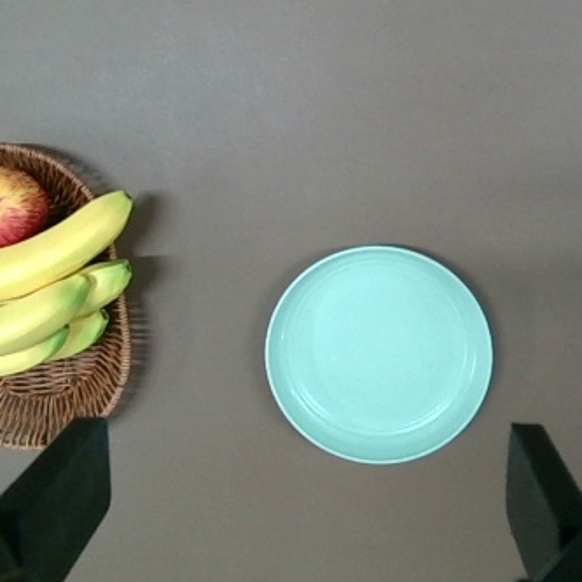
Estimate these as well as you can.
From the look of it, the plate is 61 centimeters from the camera.
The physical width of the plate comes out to 20 centimeters.
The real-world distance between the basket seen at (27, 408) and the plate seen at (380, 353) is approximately 34 centimeters.
